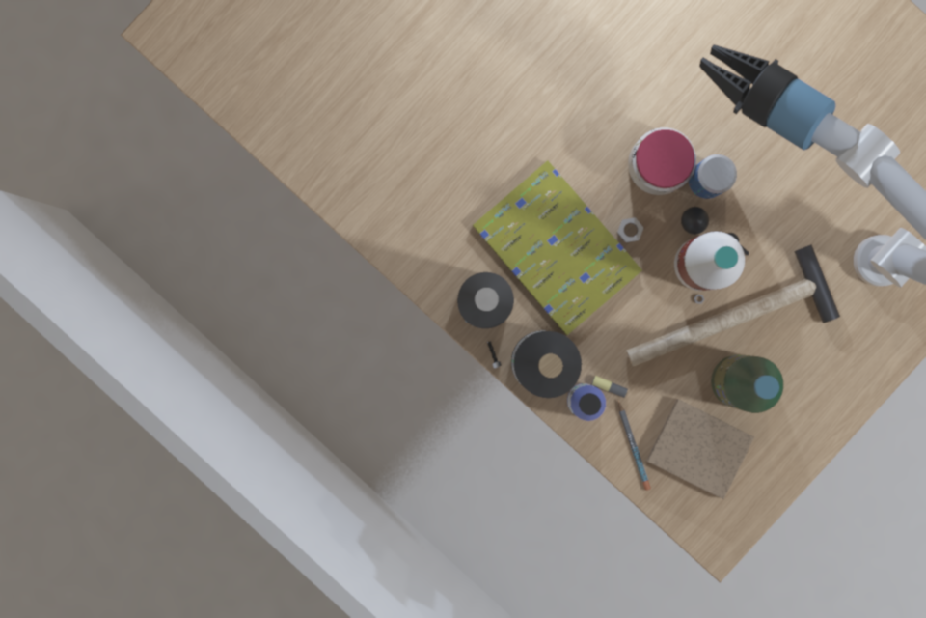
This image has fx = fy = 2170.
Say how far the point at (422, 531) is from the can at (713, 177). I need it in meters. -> approx 1.10m
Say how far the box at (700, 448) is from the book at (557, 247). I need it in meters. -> I get 0.35m.
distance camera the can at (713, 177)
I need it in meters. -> Around 2.94m.
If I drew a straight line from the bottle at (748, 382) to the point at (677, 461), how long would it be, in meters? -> About 0.25m.
